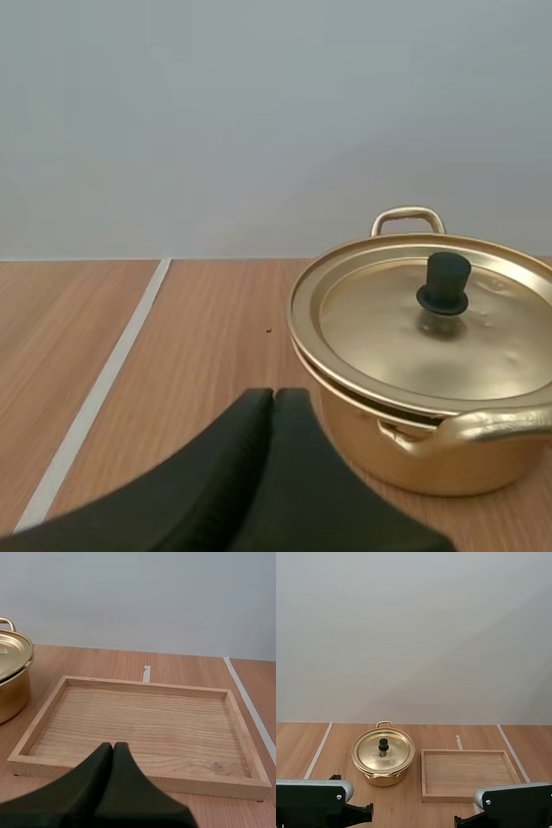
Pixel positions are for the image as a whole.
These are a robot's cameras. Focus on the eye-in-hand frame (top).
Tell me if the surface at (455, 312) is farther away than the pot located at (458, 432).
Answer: Yep
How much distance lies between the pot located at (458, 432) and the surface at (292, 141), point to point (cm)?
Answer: About 30.6 centimetres
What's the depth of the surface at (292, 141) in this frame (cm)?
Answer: About 43.6 centimetres
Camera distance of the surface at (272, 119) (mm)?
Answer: About 427 millimetres
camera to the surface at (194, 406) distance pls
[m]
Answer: About 0.330 metres
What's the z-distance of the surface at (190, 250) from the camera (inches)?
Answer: About 19.6 inches
